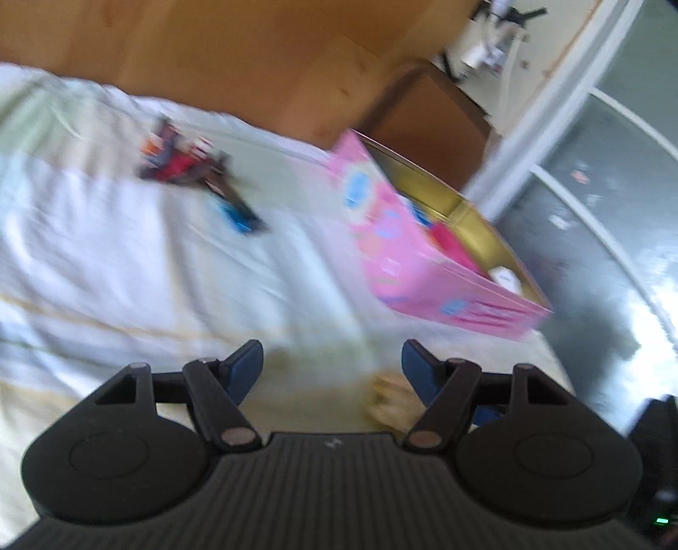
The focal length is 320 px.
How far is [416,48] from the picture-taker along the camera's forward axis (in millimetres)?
420

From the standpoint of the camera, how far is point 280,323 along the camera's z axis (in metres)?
0.20

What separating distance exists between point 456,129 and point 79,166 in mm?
633

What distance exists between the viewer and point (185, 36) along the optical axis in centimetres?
29.5

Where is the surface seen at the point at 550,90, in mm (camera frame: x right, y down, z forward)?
(544, -453, 547)

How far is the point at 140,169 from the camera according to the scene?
214 mm

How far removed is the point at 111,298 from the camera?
0.14 meters

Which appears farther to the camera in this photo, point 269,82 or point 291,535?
point 269,82

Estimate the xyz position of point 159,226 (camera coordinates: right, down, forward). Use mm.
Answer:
(-120, -31, 195)

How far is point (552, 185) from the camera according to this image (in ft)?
1.89

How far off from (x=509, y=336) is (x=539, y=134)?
1.742 ft

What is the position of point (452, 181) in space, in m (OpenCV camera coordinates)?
(0.284, -0.215, 0.690)

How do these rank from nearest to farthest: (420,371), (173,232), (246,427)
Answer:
(246,427)
(420,371)
(173,232)

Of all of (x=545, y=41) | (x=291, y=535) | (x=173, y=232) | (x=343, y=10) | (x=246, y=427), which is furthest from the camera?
(x=545, y=41)

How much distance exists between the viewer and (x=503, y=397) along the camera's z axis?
0.08 meters

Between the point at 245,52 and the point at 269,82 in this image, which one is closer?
the point at 245,52

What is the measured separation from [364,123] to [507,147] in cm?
41.1

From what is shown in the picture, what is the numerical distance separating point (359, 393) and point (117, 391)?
0.484ft

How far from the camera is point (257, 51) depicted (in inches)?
14.06

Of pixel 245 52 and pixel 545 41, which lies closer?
pixel 245 52

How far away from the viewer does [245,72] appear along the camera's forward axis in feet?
1.24

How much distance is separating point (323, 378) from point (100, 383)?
0.12 m

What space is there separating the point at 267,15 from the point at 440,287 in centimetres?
40.6
